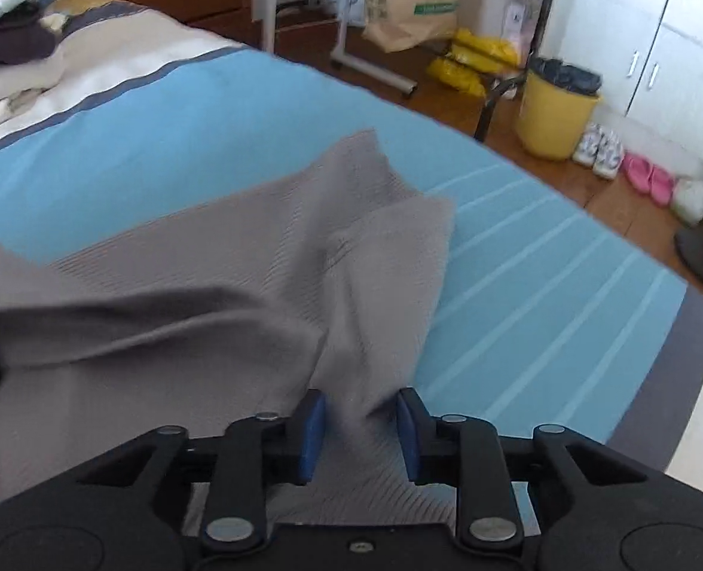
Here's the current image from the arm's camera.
- depth offset the surface at column 687, row 224 relative to the surface at column 33, row 8: 78 cm
- nearer item, the surface at column 615, row 376 vs the surface at column 474, row 485: the surface at column 474, row 485
- estimated depth of the surface at column 625, row 209: 106 cm
